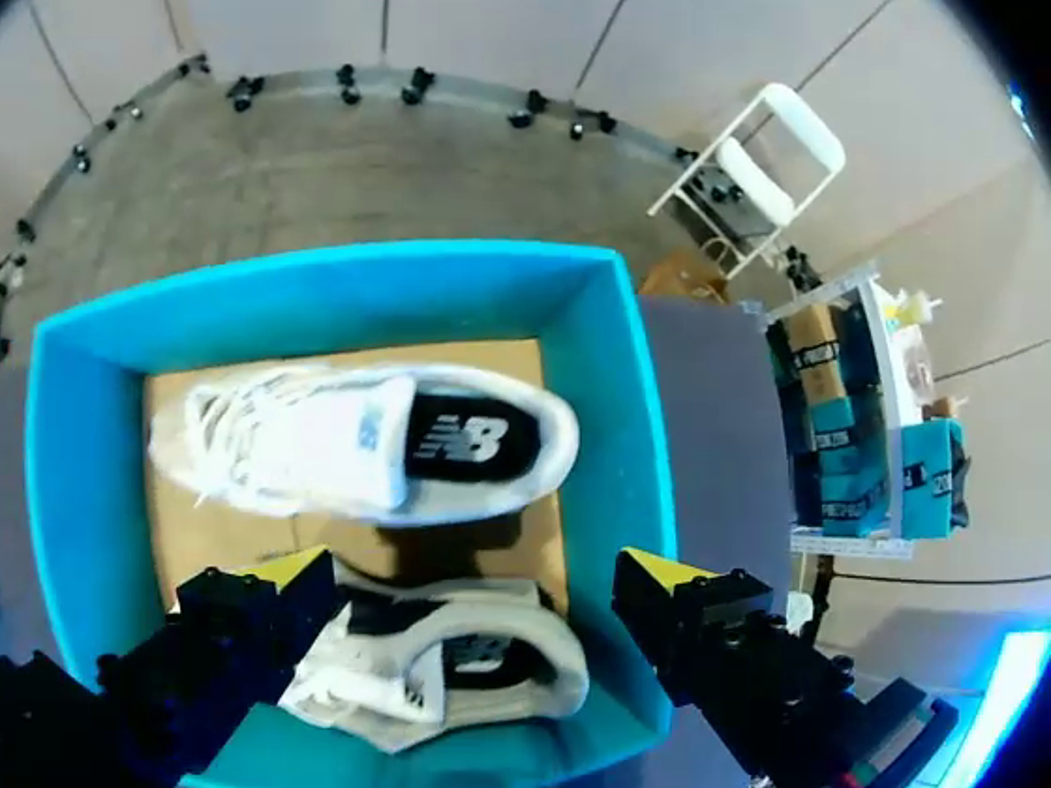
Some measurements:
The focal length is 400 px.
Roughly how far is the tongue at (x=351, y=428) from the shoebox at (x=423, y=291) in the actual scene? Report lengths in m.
0.09
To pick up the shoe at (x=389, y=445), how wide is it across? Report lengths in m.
0.07
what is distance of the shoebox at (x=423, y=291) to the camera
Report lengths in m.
0.22
